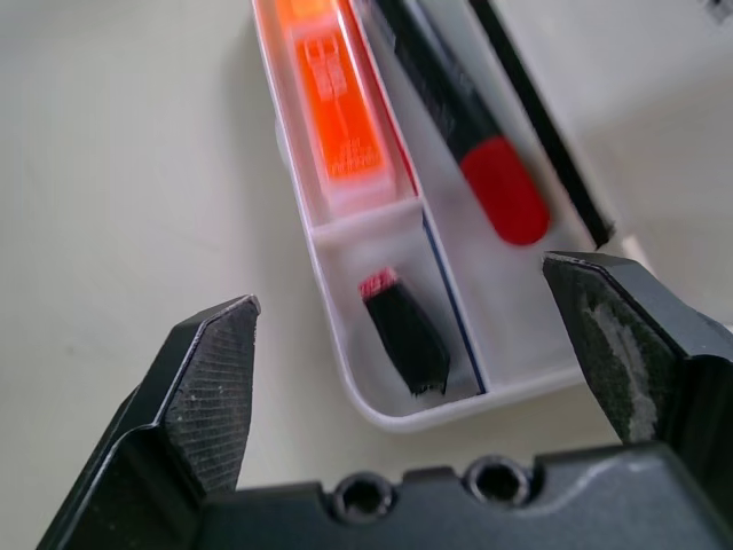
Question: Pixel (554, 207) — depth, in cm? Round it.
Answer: 15 centimetres

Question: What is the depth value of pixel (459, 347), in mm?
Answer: 137 millimetres

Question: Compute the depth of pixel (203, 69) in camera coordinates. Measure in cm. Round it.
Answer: 19 centimetres

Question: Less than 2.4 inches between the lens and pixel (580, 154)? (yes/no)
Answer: no

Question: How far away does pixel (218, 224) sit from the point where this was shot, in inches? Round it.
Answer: 7 inches

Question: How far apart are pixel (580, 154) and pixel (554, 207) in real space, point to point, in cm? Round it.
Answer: 2 centimetres

